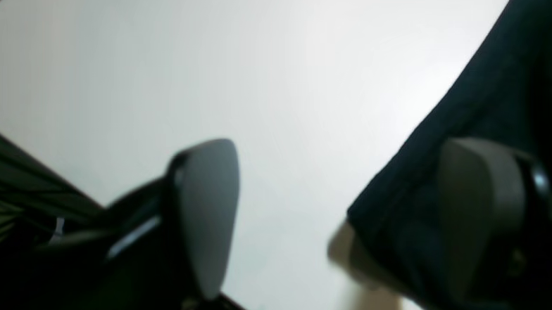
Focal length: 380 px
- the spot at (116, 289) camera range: 0.071 meters.
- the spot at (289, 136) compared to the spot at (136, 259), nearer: The spot at (136, 259).
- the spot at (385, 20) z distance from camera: 0.192 meters.
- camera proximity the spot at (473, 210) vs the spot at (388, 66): The spot at (473, 210).
